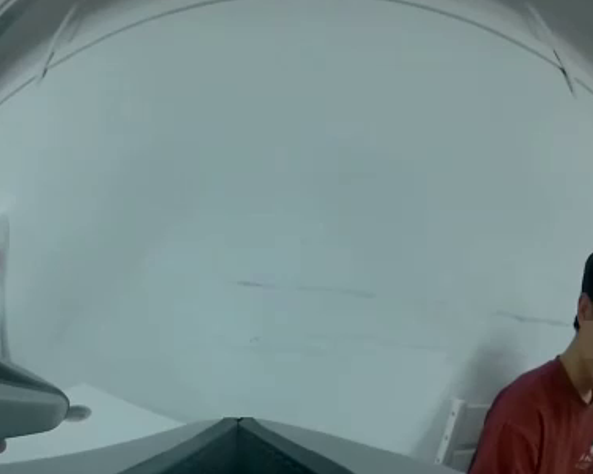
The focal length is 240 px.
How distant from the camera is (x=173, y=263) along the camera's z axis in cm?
54.4

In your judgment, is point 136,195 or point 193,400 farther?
point 136,195

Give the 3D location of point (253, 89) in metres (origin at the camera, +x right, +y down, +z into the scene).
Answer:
(-0.103, -0.418, 0.641)

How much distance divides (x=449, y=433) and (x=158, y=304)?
0.799 metres

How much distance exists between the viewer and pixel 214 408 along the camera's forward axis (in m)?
0.457

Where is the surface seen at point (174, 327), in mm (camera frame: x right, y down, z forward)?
(-302, 219, 509)

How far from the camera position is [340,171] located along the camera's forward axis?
0.583 m

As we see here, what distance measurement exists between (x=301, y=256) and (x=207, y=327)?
0.280 metres

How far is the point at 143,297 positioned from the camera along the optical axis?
525 millimetres

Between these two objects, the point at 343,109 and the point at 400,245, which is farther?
the point at 343,109

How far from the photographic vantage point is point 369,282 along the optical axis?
52.9 cm

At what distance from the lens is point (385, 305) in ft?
1.694

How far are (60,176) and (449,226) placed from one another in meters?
1.200

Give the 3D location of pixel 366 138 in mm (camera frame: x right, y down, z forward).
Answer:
(173, -246, 601)

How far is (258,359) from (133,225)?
1.621 ft

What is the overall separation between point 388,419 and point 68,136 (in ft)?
4.467

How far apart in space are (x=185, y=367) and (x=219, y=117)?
2.205 ft

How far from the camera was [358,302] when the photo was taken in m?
0.519

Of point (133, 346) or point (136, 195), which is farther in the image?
point (136, 195)

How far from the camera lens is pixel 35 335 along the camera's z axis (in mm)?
494

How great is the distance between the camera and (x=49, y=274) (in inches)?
21.39
